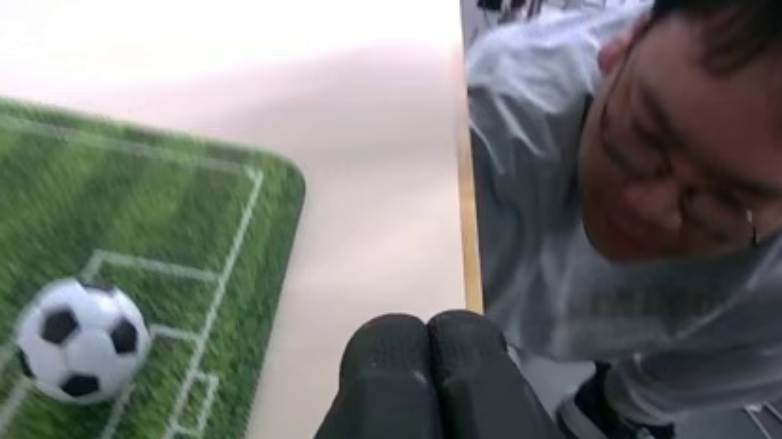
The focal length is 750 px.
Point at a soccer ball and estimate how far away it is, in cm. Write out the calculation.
Position in the image: (81, 338)
Edges: (36, 296), (126, 386)
Size in pixels = sqrt((126 - 36)**2 + (386 - 296)**2) = 127 px
True size ~ 2.3 cm
Distance = focal length * true size / size in pixels = 750 * 2.3 / 127 = 13.6 cm
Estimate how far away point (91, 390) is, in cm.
13.2
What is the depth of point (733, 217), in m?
0.429
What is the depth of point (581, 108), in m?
0.523
